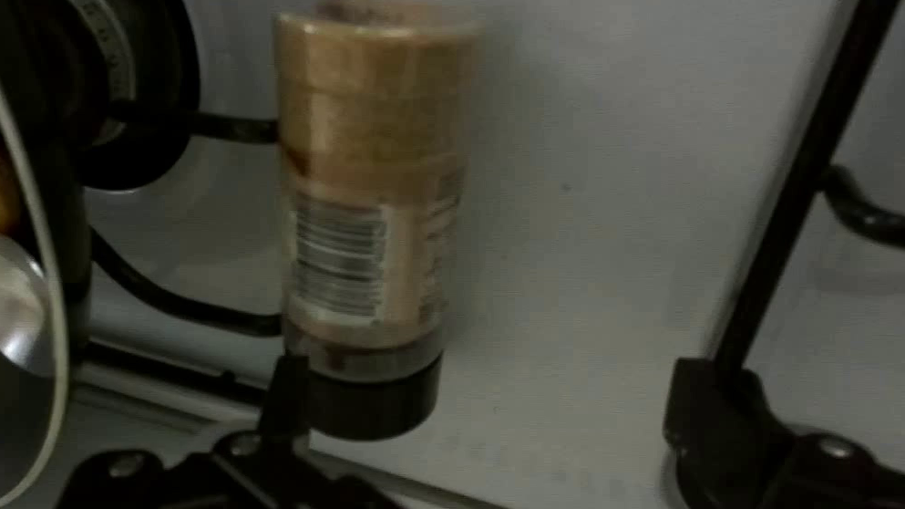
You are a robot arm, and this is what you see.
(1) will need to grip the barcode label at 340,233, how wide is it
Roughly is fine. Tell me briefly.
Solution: That'd be about 2 centimeters.
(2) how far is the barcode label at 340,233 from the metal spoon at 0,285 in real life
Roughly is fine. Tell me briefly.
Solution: About 10 centimeters.
